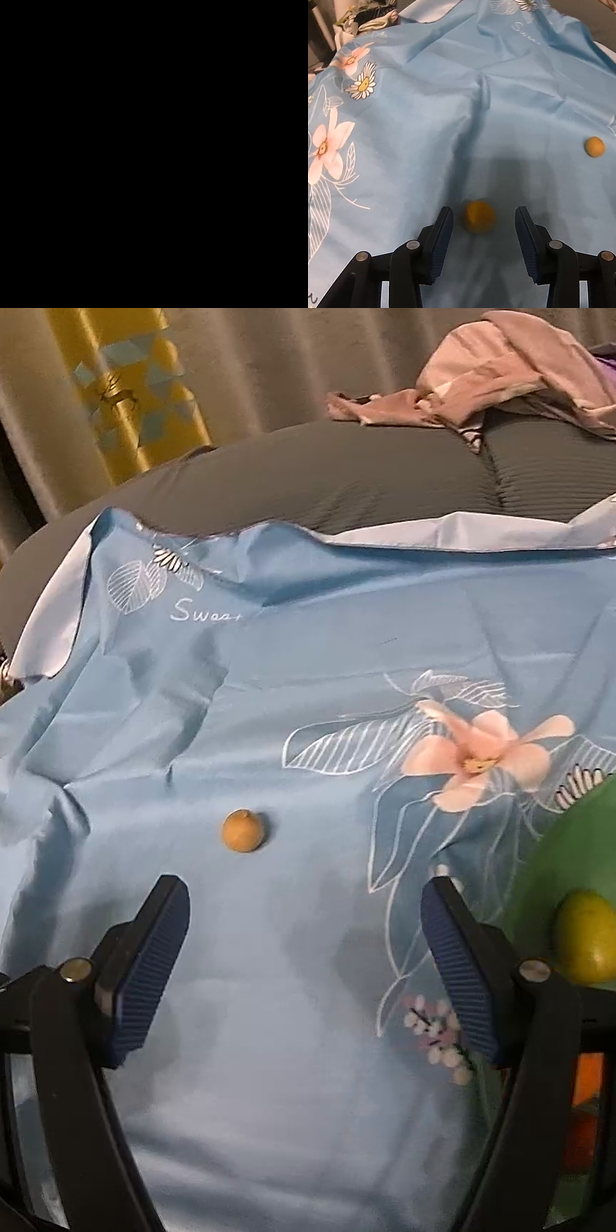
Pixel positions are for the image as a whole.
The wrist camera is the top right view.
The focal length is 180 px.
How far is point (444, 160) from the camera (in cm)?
13.8
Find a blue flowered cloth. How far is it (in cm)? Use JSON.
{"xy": [433, 105], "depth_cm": 16.8}
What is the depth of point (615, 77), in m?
0.366
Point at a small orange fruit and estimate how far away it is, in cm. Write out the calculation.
Location: (479, 216)
Endpoints: (463, 217), (495, 217)
Apparent span = 495 − 463 = 32 px
Real span ≈ 2.5 cm
Depth = focal length × real span ÷ apparent span = 180 × 2.5 ÷ 32 = 14.1 cm
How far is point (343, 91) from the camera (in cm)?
17.4
